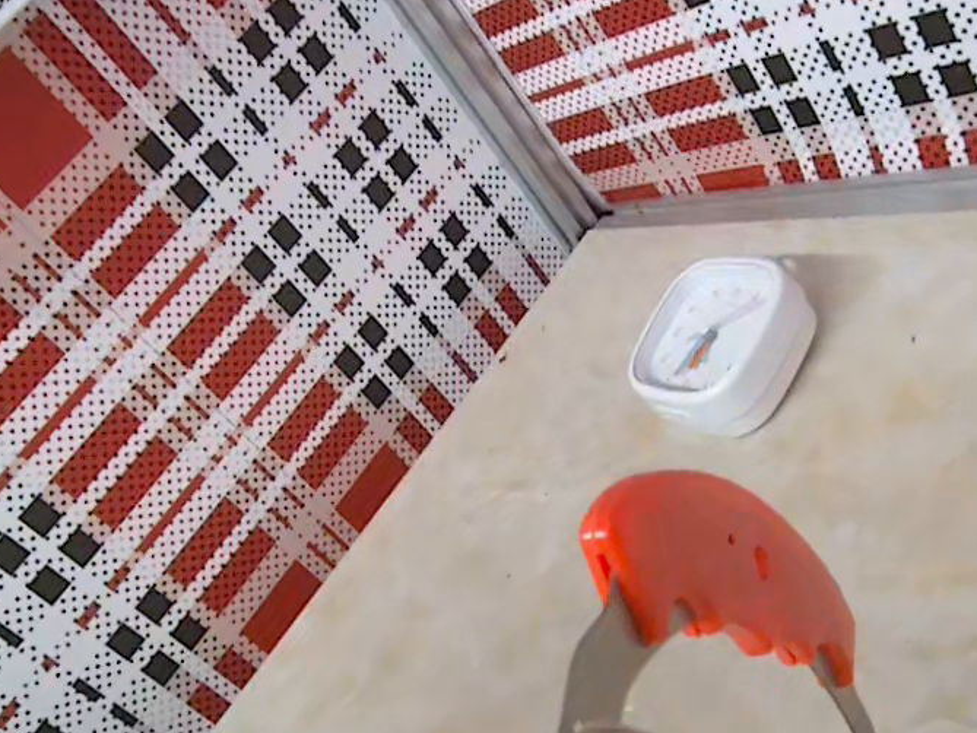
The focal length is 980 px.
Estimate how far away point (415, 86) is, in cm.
79.7
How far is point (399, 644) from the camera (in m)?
0.613
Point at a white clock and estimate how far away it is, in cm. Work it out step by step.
Pixel: (732, 329)
Edge pixels: (683, 423), (766, 259)
Apparent span = sqrt((766 - 683)^2 + (423 - 259)^2) = 184 px
Real span ≈ 9.6 cm
Depth = focal length * real span / apparent span = 980 * 9.6 / 184 = 51.1 cm
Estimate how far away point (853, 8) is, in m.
0.573
